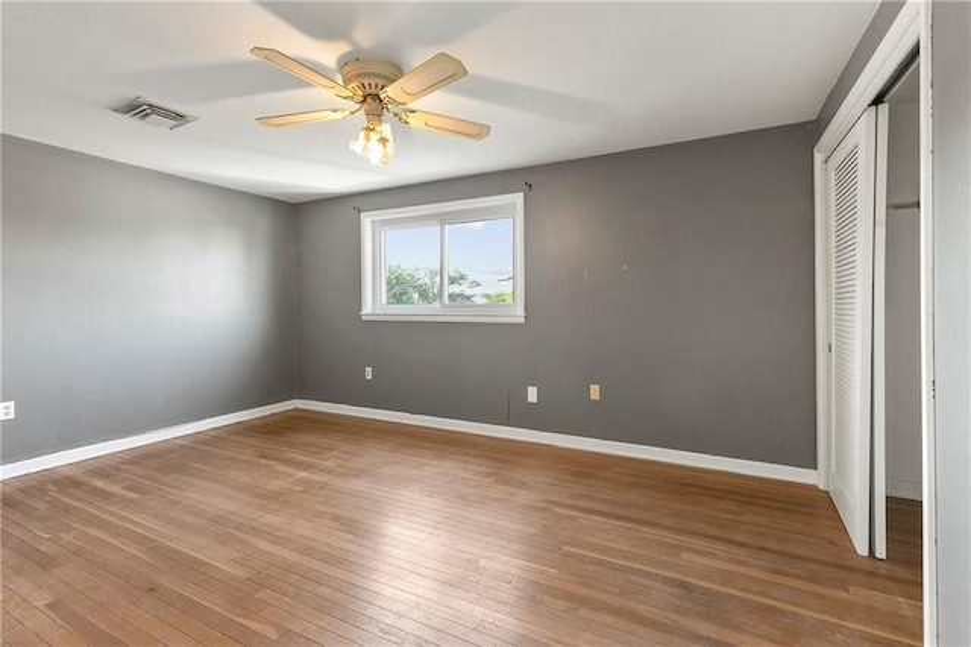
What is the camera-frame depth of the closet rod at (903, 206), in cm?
247.1
